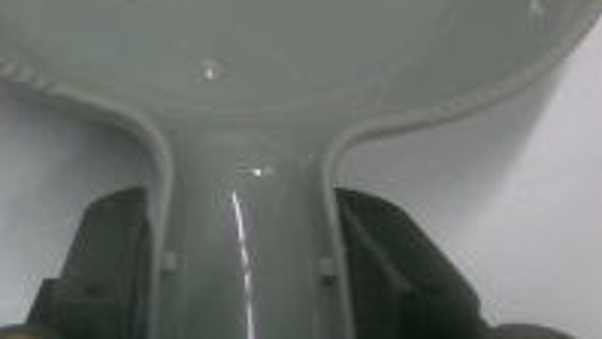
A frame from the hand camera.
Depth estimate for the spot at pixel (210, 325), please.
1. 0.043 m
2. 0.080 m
2. 0.080 m

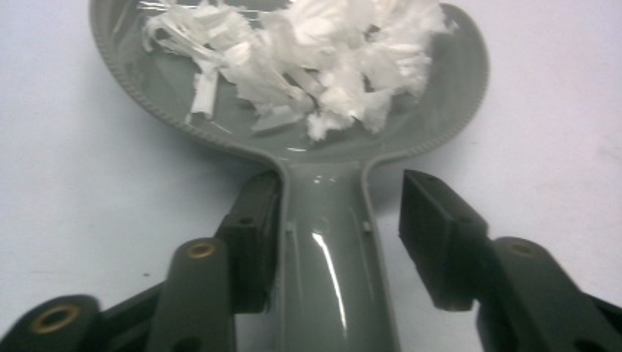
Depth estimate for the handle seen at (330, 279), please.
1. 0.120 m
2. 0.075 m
2. 0.075 m

